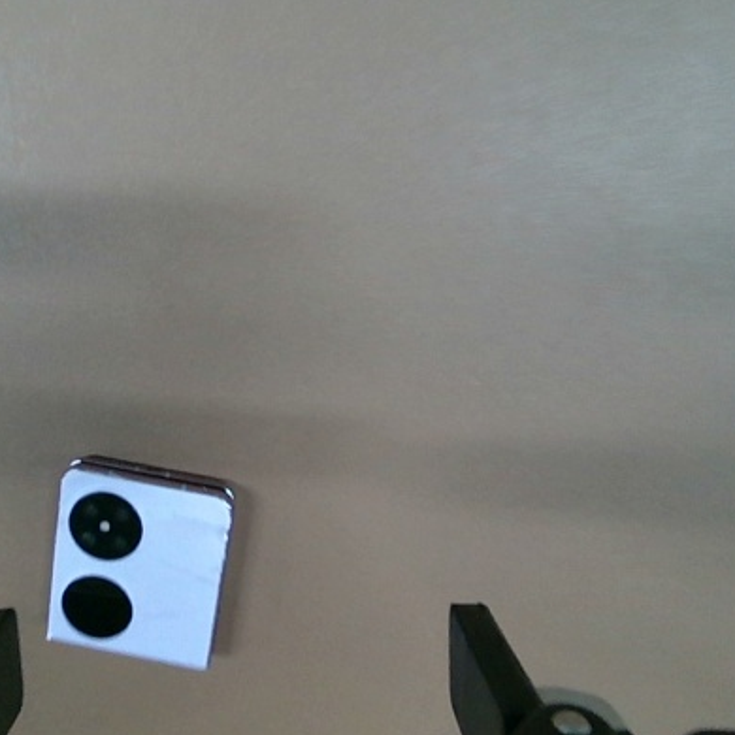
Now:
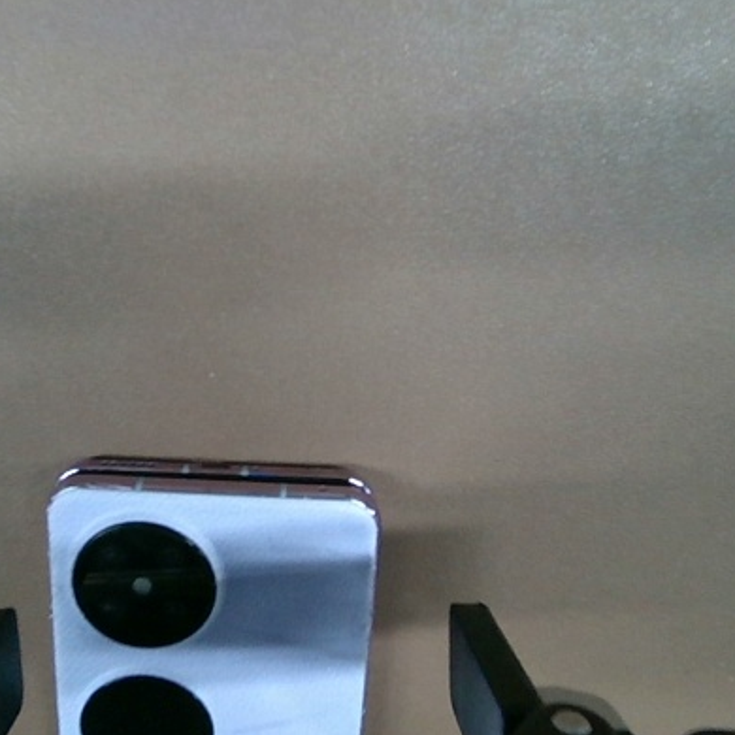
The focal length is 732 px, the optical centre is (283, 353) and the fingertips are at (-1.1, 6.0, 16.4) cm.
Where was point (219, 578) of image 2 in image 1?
[144, 529]
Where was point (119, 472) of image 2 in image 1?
[101, 465]
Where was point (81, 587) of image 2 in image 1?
[73, 522]
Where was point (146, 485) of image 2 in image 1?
[114, 473]
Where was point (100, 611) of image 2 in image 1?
[81, 537]
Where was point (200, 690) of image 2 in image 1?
[128, 590]
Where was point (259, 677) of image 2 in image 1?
[159, 587]
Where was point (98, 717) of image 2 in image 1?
[71, 596]
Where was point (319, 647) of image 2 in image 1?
[192, 574]
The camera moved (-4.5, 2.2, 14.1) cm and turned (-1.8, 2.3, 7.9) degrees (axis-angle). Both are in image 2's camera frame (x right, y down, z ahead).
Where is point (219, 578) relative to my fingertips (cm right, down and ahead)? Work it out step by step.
Same point in image 1: (144, 529)
Lens distortion: small
With the camera's turn undone = (144, 529) rotated by (1.8, -2.3, -7.9) degrees = (139, 526)
Parallax in x = 139 − 219 = -80 px
Pixels from centre = 139 − 283 = -144 px
Depth = (focal length × move right − pixels from centre × move ahead) ÷ parallax = (732 × (-4.5) − (-144) × 14.1) ÷ (-80) = (-3294 − (-2030.4)) ÷ (-80) = -1263.6 ÷ (-80) = 15.8 cm
Right of the camera = (x − centre x) × depth ÷ focal length = (219 − 283) × 15.8 ÷ 732 = -1.4 cm
Down from the camera = (y − centre y) × depth ÷ focal length = (578 − 353) × 15.8 ÷ 732 = 4.9 cm
From the fingertips = (right, down, depth) − fingertips = (-1.4, 4.9, 15.8) − (-1.1, 6.0, 16.4) = (-0.3, -1.1, -0.6) cm
Is that point where the fingertips would close? maybe
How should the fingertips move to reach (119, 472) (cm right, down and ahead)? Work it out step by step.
Same point in image 1: (101, 465)
Lens distortion: small
With the camera's turn undone = (101, 465) rotated by (1.8, -2.3, -7.9) degrees = (86, 469)
Parallax in x = 86 − 119 = -33 px
Pixels from centre = 86 − 283 = -197 px
Depth = (focal length × move right − pixels from centre × move ahead) ÷ parallax = (732 × (-4.5) − (-197) × 14.1) ÷ (-33) = (-3294 − (-2777.7)) ÷ (-33) = -516.3 ÷ (-33) = 15.6 cm
Right of the camera = (x − centre x) × depth ÷ focal length = (119 − 283) × 15.6 ÷ 732 = -3.5 cm
Down from the camera = (y − centre y) × depth ÷ focal length = (472 − 353) × 15.6 ÷ 732 = 2.5 cm
From the fingertips = (right, down, depth) − fingertips = (-3.5, 2.5, 15.6) − (-1.1, 6.0, 16.4) = (-2.4, -3.5, -0.8) cm
Is that point where the fingertips would close? no
